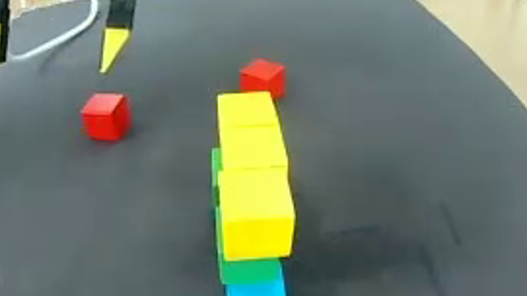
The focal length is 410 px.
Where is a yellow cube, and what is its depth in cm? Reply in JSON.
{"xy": [255, 197], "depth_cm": 17.5}
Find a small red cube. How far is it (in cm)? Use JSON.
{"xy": [107, 110], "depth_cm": 32.4}
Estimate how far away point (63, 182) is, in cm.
30.8
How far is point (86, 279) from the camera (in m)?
0.246
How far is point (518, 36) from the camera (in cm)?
230.4
